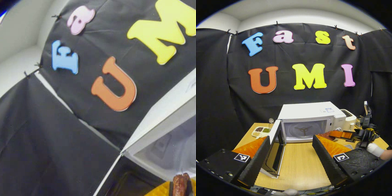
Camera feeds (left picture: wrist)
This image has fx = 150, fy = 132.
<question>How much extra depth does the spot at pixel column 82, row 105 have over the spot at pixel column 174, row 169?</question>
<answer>87.3 cm</answer>
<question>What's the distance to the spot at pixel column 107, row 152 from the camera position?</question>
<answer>105.9 cm</answer>
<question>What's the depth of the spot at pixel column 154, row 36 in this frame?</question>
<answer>63.6 cm</answer>
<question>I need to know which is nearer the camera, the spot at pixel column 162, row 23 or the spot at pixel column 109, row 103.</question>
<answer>the spot at pixel column 162, row 23</answer>
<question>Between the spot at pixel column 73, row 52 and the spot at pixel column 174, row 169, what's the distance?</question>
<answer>102.1 cm</answer>
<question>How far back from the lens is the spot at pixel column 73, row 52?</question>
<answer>104.3 cm</answer>
